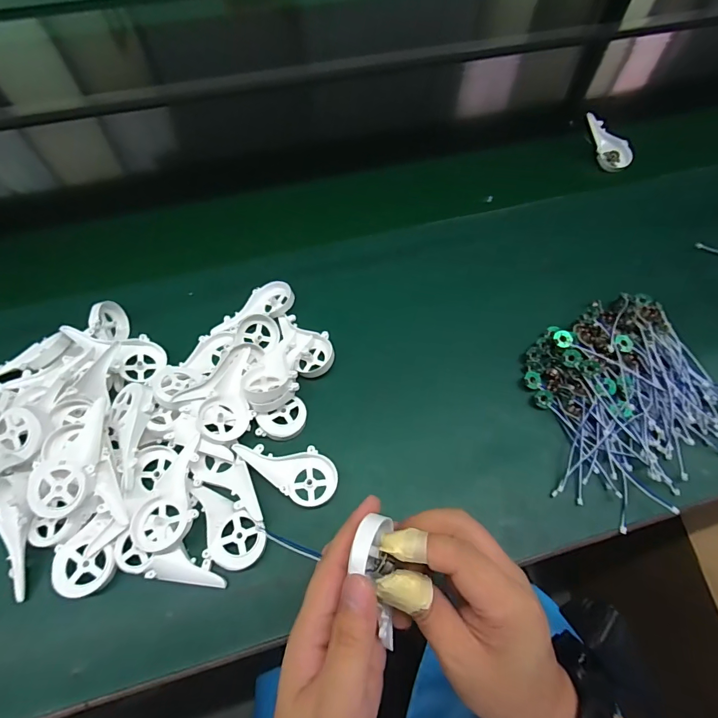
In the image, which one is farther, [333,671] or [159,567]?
[159,567]

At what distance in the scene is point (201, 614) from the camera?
31.2 centimetres

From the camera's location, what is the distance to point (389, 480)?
36.4cm

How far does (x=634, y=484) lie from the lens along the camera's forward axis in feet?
1.158

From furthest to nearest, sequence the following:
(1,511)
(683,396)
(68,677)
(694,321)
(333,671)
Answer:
(694,321) → (683,396) → (1,511) → (68,677) → (333,671)

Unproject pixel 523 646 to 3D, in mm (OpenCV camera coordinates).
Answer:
(85, 149, 209)

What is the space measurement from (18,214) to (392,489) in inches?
55.61

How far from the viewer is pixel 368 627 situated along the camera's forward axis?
207mm

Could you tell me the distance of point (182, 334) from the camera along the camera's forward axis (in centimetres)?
43.0

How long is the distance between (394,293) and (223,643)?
14.40 inches

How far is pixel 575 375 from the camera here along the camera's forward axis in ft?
1.293

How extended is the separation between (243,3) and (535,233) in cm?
117.0

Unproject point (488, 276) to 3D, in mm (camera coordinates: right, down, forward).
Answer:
(157, -100, 488)

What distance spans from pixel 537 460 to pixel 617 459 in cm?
7.0

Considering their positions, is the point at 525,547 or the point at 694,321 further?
the point at 694,321

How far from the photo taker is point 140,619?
310 mm

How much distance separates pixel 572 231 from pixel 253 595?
53.0 centimetres

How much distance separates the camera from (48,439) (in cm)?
33.4

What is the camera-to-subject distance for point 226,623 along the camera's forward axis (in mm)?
308

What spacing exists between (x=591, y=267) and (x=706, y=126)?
0.535m

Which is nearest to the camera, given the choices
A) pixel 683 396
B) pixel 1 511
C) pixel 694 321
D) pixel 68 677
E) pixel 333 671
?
pixel 333 671

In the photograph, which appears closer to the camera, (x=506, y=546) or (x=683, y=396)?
(x=506, y=546)

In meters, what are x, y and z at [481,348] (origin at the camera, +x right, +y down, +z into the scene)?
(0.131, -0.011, 0.430)
